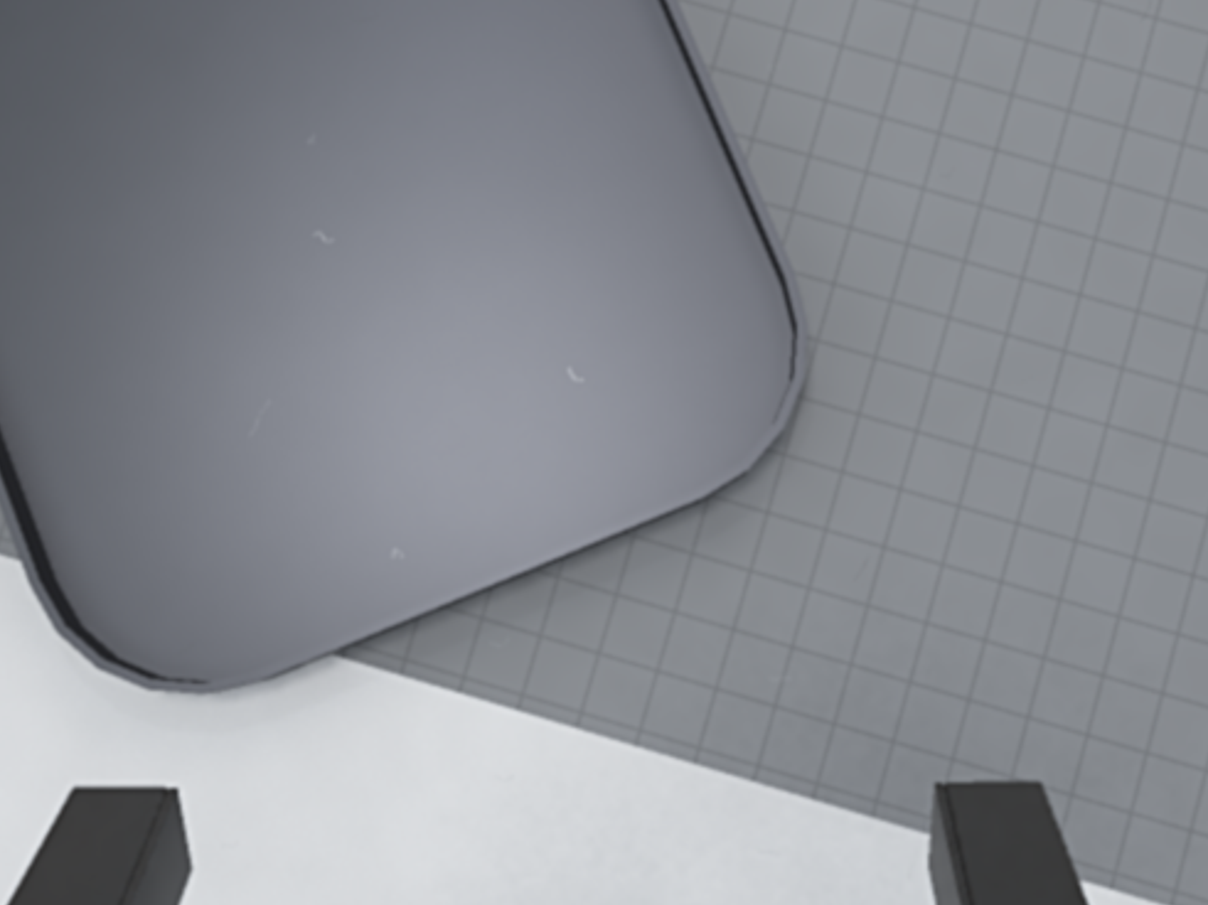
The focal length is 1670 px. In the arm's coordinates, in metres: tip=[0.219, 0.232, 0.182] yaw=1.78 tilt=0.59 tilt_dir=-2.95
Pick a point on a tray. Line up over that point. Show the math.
Tray: at (303, 225)
Going straight down, the gripper lands at: (614, 702)
Offset right in the image ~ -0.067 m
Offset up in the image ~ 0.103 m
Image right, in the arm's axes = (cos(yaw), sin(yaw)) = (cos(1.78), sin(1.78)) = (-0.208, 0.978)
Image up, in the arm's axes = (-sin(yaw), cos(yaw)) = (-0.978, -0.208)
Move = offset right * image right + offset up * image up = -0.067 * (-0.208, 0.978) + 0.103 * (-0.978, -0.208) = (-0.087, -0.087) m
Target = tip + move = (0.219, 0.232) + (-0.087, -0.087) = (0.132, 0.145) m
Length of the move = sqrt((-0.087)**2 + (-0.087)**2) = 0.123 m
Lined up already (within 0.02 m)? 0.123 >= 0.02, so no
